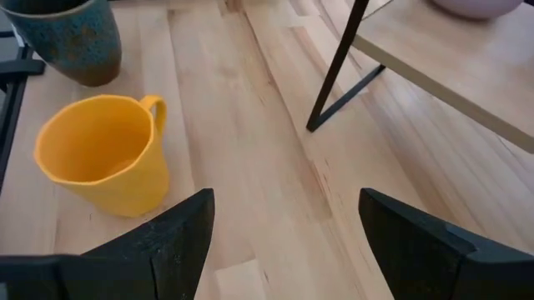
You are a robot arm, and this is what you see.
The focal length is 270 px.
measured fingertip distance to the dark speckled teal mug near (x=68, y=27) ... 12.5 inches
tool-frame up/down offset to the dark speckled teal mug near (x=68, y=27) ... 3.1 inches up
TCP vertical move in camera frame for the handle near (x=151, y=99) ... up
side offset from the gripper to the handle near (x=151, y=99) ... 4.8 inches to the left
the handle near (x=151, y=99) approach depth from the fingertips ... 6.6 inches
